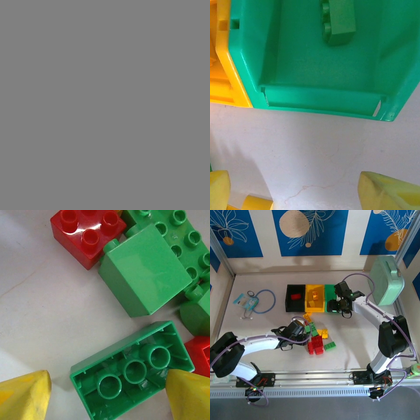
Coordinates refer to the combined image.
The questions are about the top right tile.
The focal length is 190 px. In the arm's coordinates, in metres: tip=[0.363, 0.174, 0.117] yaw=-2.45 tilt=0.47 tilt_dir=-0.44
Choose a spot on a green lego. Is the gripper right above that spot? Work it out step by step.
Green lego: at (337, 21)
Spot straight below the gripper: (314, 141)
Error right in the picture ≈ 0.023 m
Error up in the picture ≈ 0.107 m
Picture right, in the arm's axes = (cos(yaw), sin(yaw)) = (cos(-2.45), sin(-2.45)) = (-0.770, -0.638)
Picture up, in the arm's axes = (-sin(yaw), cos(yaw)) = (0.638, -0.770)
Move = error right * picture right + error up * picture up = 0.023 * (-0.770, -0.638) + 0.107 * (0.638, -0.770) = (0.051, -0.097) m
Goal = tip + move = (0.363, 0.174) + (0.051, -0.097) = (0.414, 0.077) m
Distance to move = sqrt(0.051^2 + (-0.097)^2) = 0.110 m
Lined up (within 0.02 m)? 0.110 >= 0.02, so no
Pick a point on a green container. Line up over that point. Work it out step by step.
Green container: at (297, 57)
Spot straight below the gripper: (314, 141)
Error right in the picture ≈ -0.017 m
Error up in the picture ≈ 0.087 m
Picture right, in the arm's axes = (cos(yaw), sin(yaw)) = (cos(-2.45), sin(-2.45)) = (-0.770, -0.638)
Picture up, in the arm's axes = (-sin(yaw), cos(yaw)) = (0.638, -0.770)
Move = error right * picture right + error up * picture up = -0.017 * (-0.770, -0.638) + 0.087 * (0.638, -0.770) = (0.069, -0.056) m
Goal = tip + move = (0.363, 0.174) + (0.069, -0.056) = (0.432, 0.118) m
Distance to move = sqrt(0.069^2 + (-0.056)^2) = 0.089 m
Lined up already (within 0.02 m)? 0.089 >= 0.02, so no
